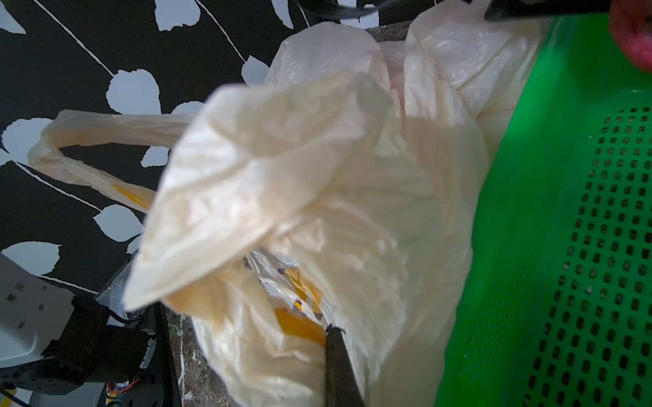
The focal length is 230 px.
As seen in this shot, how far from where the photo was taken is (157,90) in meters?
0.486

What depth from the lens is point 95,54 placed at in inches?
16.42

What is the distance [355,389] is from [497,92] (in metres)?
0.228

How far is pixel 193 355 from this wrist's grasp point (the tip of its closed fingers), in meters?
0.314

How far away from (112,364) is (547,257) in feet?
1.608

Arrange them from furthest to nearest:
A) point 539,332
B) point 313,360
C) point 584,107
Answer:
point 584,107 → point 539,332 → point 313,360

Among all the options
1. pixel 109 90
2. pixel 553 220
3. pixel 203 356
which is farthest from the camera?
pixel 109 90

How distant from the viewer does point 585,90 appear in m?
0.197

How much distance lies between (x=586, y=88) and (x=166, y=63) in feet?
2.144

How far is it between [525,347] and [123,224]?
71.5cm

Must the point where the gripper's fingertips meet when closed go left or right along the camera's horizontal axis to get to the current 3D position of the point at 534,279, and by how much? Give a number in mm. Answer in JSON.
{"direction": "right", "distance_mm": 155}

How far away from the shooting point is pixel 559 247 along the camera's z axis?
175 mm

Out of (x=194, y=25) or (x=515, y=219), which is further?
(x=194, y=25)

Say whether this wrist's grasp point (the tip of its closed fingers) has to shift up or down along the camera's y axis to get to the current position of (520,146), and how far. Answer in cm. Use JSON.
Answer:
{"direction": "up", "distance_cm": 8.7}

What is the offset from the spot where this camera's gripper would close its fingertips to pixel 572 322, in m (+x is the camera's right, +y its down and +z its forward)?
(0.163, 0.020, 0.059)

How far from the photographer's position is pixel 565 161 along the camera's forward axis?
0.193 meters

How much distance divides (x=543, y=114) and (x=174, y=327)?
1.608 ft

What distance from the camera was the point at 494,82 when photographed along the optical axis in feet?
0.603

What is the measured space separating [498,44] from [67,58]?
638mm

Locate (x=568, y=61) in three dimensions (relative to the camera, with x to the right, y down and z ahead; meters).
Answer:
(0.174, -0.097, 0.161)

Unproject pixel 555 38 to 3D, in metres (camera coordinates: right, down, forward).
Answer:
(0.164, -0.113, 0.161)

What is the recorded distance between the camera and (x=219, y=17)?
50.5 cm

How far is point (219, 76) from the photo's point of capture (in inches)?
21.48

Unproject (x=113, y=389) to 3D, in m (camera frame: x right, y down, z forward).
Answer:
(-0.307, 0.247, 0.333)

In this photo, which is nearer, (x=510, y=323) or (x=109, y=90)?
(x=510, y=323)

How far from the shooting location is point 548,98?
0.488 ft

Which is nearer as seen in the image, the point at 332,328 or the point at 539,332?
the point at 332,328
